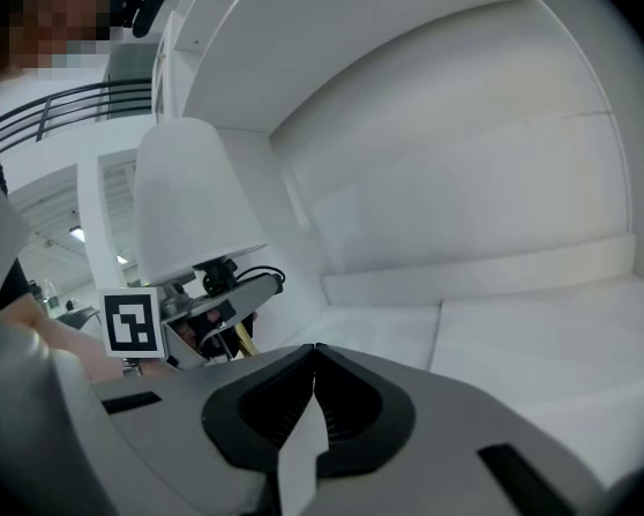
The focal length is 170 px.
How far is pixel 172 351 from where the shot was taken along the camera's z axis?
11.9cm

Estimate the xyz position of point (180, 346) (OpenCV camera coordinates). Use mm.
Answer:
(-130, 84, 124)

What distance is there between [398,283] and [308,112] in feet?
1.424

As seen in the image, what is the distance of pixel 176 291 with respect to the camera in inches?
6.48

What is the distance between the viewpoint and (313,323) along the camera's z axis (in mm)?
406

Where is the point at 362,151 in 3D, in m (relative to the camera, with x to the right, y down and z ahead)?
(0.082, -0.209, 0.306)

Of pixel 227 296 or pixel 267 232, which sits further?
pixel 267 232

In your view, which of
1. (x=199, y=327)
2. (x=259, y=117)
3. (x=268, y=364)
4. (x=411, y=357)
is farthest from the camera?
(x=259, y=117)

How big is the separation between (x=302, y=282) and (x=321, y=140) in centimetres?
33.4

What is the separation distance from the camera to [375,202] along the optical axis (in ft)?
1.081

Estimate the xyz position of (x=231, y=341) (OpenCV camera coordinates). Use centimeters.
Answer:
(-11.0, 10.3, 18.8)

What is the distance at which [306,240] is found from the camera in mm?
441

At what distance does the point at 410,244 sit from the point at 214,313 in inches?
13.06

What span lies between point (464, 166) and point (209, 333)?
1.358 feet

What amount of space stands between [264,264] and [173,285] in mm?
192

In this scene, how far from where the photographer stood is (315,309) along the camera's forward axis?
0.432 meters

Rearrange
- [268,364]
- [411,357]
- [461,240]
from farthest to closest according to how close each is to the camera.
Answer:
[461,240] → [411,357] → [268,364]

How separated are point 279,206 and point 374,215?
21.6 centimetres

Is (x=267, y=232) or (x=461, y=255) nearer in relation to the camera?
(x=461, y=255)

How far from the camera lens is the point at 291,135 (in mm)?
384

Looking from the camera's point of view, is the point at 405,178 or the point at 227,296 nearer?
the point at 227,296

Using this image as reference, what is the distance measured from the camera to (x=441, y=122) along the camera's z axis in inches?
8.19

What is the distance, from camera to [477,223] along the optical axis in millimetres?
229
